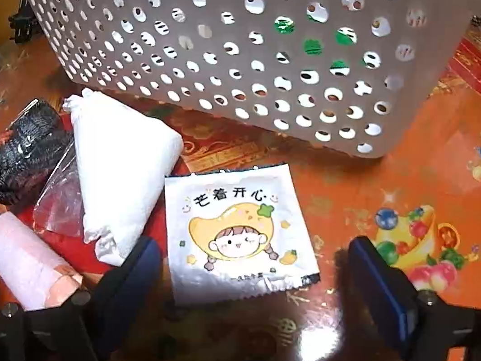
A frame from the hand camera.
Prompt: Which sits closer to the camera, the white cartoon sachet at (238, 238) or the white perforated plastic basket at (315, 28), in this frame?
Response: white perforated plastic basket

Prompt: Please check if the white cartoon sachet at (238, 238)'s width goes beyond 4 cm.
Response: yes

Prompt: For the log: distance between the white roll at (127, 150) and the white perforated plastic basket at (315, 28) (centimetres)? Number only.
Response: 10.2

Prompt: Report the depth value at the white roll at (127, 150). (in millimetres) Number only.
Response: 127

